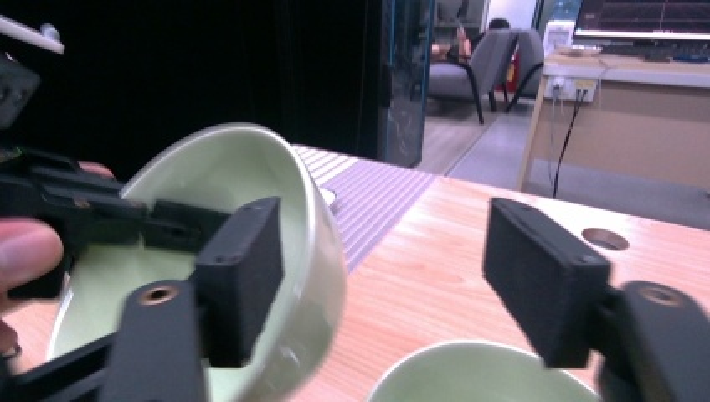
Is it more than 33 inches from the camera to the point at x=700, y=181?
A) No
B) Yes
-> B)
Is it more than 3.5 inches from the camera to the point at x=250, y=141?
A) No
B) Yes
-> B)
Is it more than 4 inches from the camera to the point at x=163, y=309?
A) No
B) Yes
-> A)
